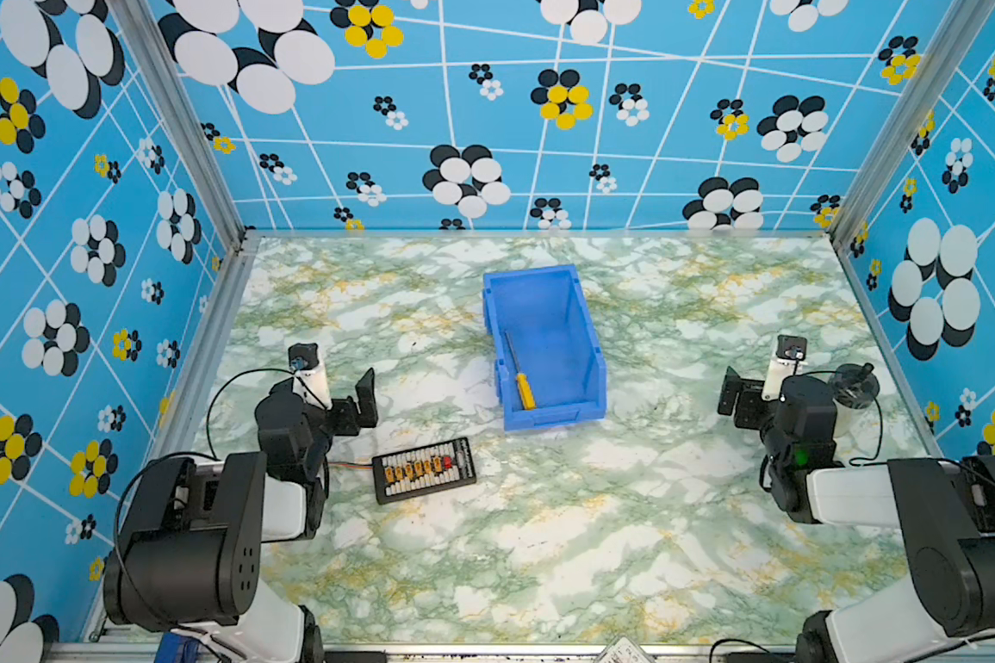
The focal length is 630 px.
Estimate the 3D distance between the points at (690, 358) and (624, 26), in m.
0.54
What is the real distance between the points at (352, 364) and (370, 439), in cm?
14.1
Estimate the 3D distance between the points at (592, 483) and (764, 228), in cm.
65.1
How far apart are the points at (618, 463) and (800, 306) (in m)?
0.46
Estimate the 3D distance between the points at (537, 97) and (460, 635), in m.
0.80
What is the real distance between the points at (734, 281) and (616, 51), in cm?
46.5
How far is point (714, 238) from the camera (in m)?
1.23
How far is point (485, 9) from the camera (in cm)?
93.8
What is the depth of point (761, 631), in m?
0.79
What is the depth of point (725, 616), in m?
0.80
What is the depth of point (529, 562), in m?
0.85
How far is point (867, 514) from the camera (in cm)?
60.0
